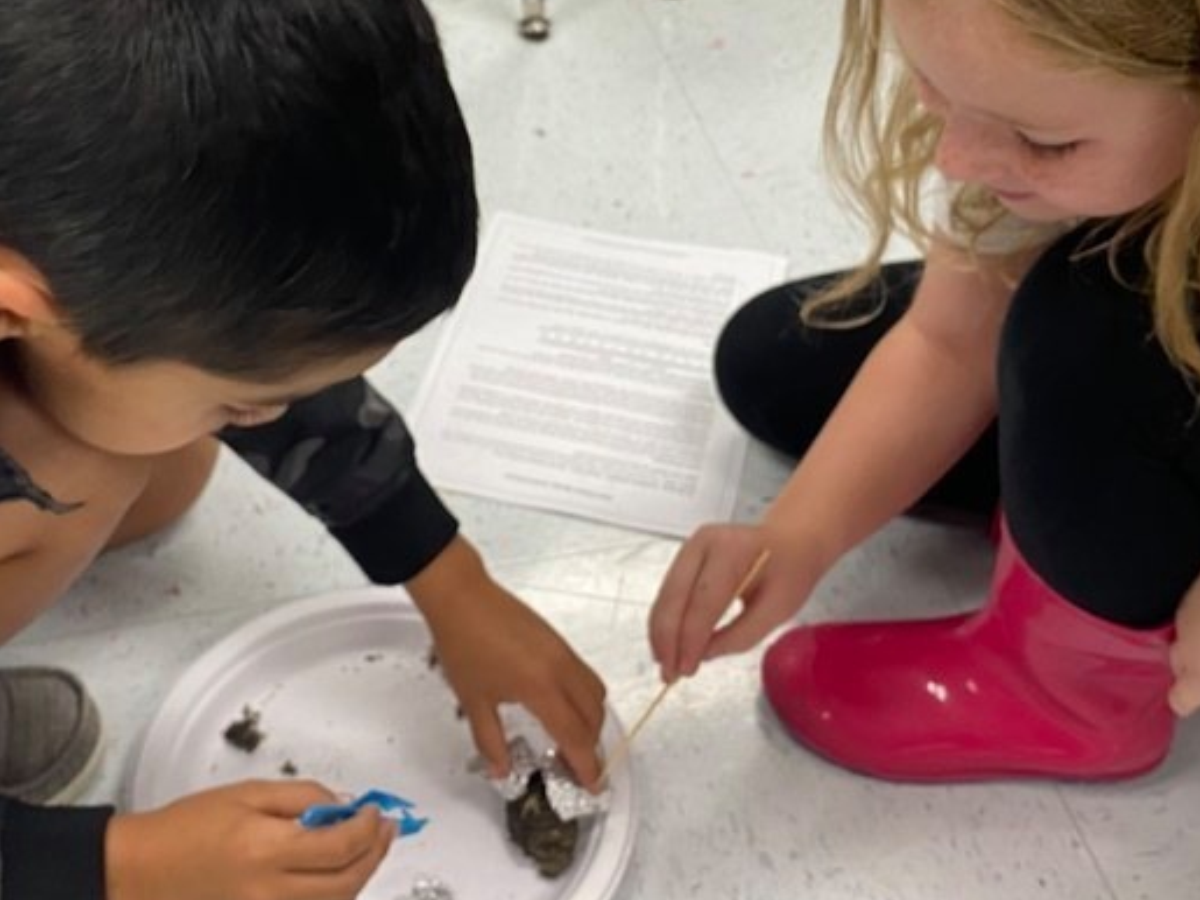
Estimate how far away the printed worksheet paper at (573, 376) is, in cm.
123.1
